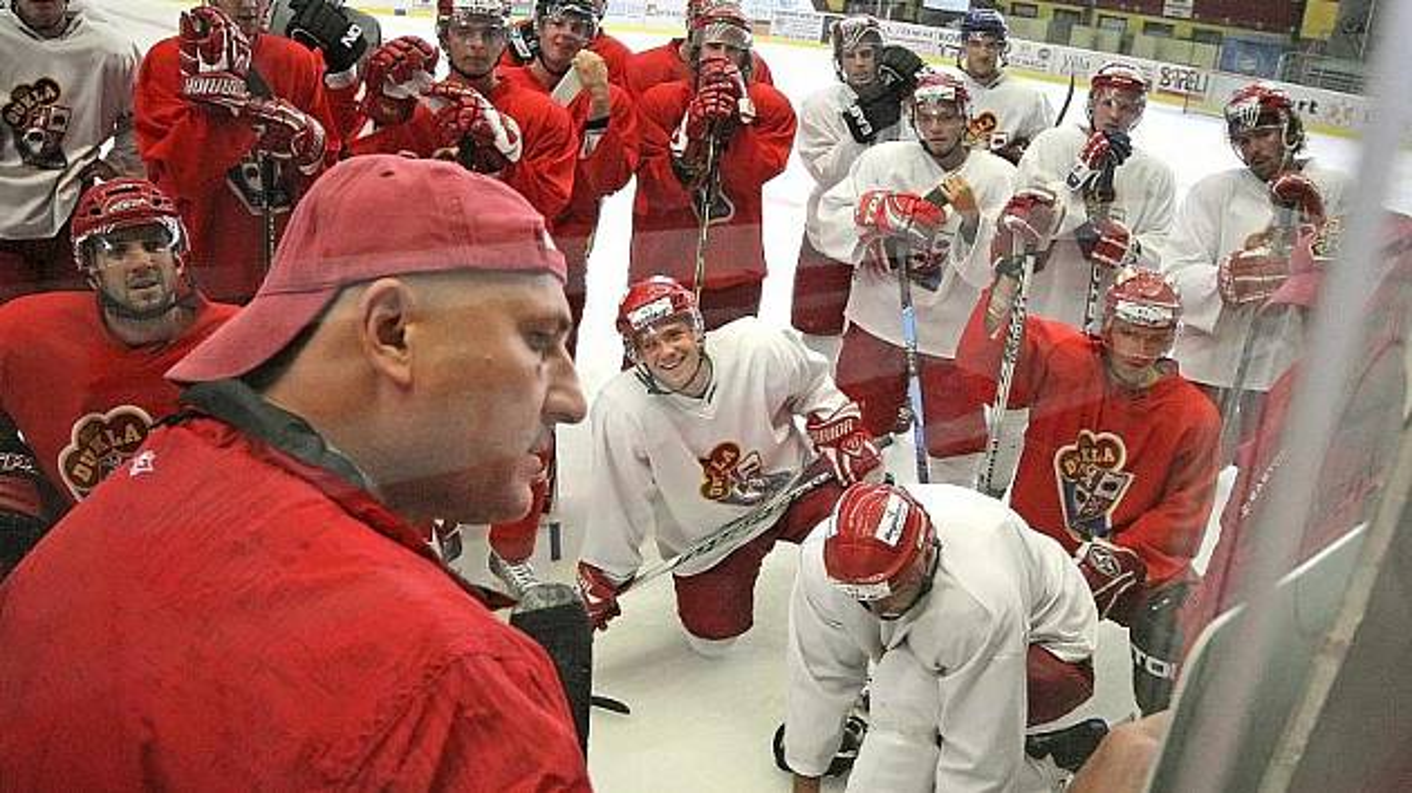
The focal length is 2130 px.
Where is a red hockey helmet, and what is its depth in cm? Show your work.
Location: (124, 216)
Edges: (70, 225), (180, 213)
Apparent span = sqrt((180 - 70)^2 + (225 - 213)^2) = 111 px
Physical span ≈ 25.0 cm
Distance from the camera = focal length * physical span / apparent span = 2130 * 25.0 / 111 = 479.7 cm
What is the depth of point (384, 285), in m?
2.946
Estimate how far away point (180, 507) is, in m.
2.953
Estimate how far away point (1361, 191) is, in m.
2.520
